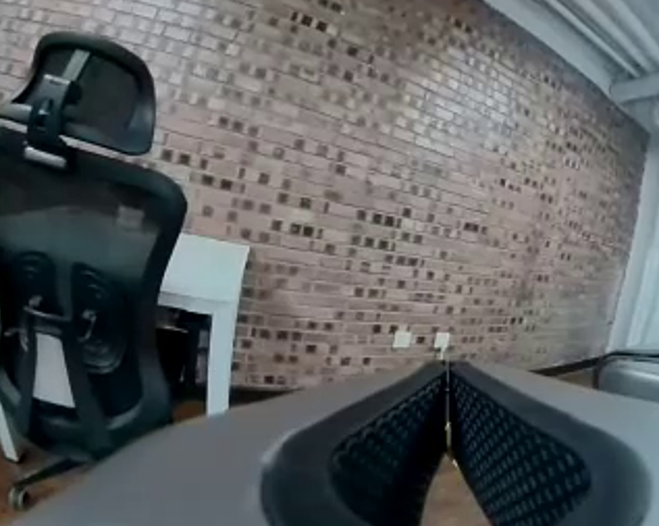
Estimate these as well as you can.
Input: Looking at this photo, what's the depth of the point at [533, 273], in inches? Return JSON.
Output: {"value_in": 68.1}
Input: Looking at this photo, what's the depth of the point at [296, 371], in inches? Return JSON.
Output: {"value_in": 61.6}
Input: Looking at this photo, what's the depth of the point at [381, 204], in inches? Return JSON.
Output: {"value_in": 56.9}
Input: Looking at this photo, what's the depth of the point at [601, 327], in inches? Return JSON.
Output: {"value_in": 81.5}
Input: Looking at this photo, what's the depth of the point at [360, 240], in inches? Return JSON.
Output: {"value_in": 57.8}
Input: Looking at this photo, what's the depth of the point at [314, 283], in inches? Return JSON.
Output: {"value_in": 58.2}
